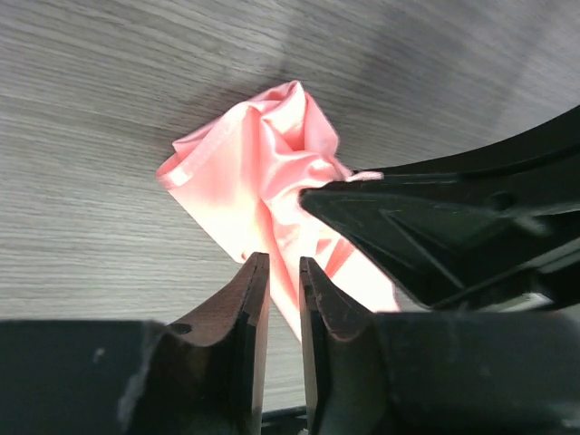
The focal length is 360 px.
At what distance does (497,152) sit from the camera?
13.8cm

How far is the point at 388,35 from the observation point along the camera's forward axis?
18.8 centimetres

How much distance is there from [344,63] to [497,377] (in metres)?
0.183

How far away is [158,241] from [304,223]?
8.2 centimetres

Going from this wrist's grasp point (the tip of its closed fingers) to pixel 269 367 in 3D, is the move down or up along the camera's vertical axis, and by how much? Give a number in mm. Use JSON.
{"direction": "down", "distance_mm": 101}

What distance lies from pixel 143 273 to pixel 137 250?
1.6 centimetres

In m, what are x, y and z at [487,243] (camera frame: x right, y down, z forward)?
(0.080, 0.010, 0.144)

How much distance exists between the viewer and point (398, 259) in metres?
0.169

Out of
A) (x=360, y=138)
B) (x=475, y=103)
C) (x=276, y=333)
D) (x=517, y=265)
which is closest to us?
(x=517, y=265)

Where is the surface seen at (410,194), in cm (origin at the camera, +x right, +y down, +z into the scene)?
(4.8, -1.0, 14.2)

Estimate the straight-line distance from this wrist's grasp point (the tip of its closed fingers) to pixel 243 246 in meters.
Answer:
0.056

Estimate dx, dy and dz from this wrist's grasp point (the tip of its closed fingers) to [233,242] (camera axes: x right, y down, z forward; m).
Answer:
(-0.028, -0.006, 0.048)

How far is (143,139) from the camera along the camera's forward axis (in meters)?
0.166

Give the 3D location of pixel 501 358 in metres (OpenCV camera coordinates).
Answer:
(0.019, 0.013, 0.032)

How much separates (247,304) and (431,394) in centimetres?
7.2

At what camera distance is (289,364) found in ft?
0.966

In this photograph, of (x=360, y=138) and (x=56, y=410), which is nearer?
(x=56, y=410)

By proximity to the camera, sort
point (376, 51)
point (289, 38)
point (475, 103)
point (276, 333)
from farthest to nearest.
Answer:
1. point (276, 333)
2. point (475, 103)
3. point (376, 51)
4. point (289, 38)

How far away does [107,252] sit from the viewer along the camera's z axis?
0.611 ft

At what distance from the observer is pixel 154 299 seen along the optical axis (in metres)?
0.212

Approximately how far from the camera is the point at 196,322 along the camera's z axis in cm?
8.1

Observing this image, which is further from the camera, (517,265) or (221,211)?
(221,211)

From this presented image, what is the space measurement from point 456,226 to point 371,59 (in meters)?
0.104

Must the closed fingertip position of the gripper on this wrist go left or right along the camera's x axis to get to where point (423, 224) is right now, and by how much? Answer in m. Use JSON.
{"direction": "right", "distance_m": 0.059}

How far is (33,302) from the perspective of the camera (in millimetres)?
183

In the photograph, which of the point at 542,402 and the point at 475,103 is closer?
the point at 542,402

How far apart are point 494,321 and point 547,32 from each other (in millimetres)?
277
